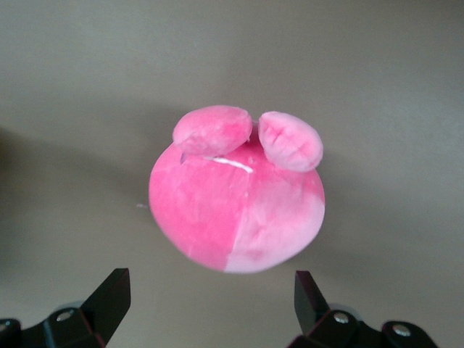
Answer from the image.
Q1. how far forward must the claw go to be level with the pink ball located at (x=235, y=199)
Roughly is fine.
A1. about 7 cm

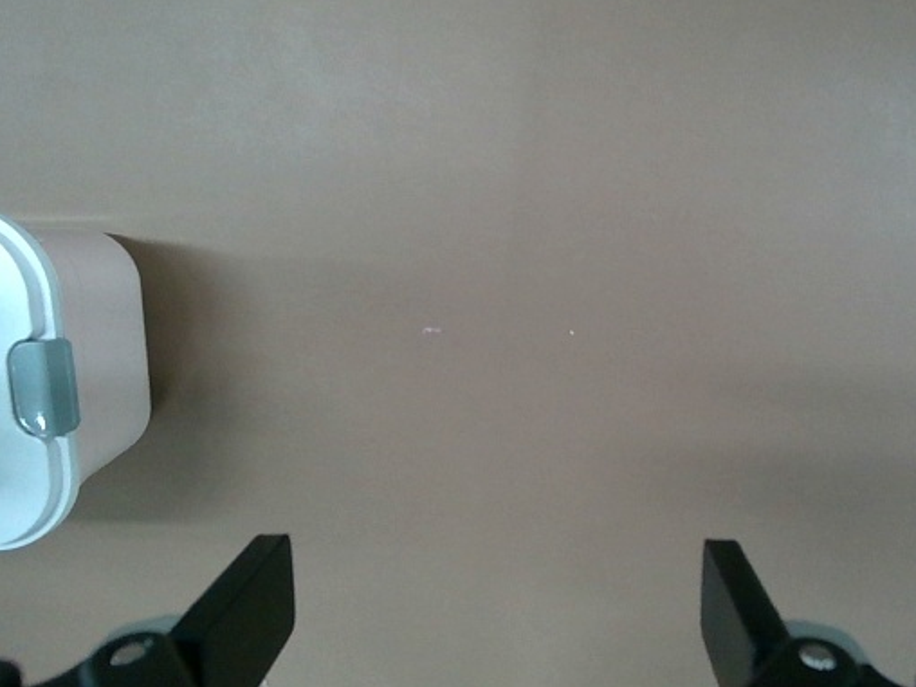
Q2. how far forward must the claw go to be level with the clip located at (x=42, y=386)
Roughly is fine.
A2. about 28 cm

